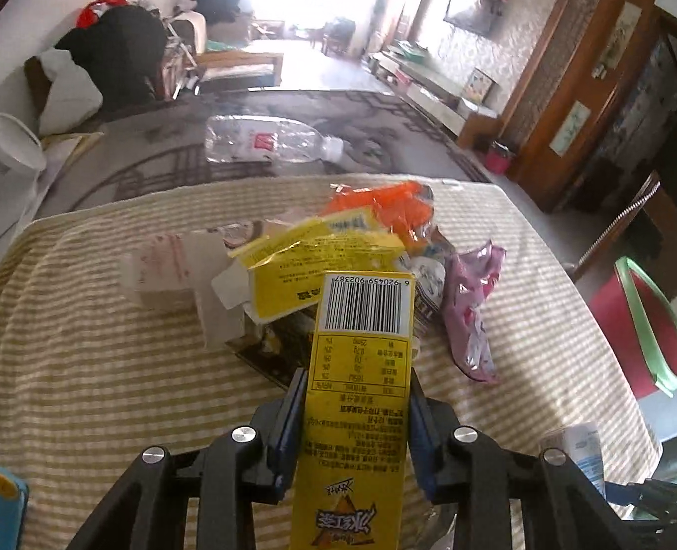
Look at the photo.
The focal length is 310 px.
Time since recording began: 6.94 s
How much distance separates the camera from the pink wrapper near column 472, row 311?
22.1 centimetres or so.
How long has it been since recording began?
It has been 6.94 s since recording began.
What's the camera depth reading for the surface at column 403, row 47?
287.0 centimetres or so.
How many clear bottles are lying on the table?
There is one clear bottle on the table.
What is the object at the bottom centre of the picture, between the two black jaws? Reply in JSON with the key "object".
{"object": "yellow drink carton"}
From the camera, how far is the orange wrapper near column 390, row 207?
The depth is 26.3 centimetres.
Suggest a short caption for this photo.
Gripper clearing litter from a table
Depth of the torn yellow box near column 305, row 276 from the viewer?
Depth: 17.6 centimetres.
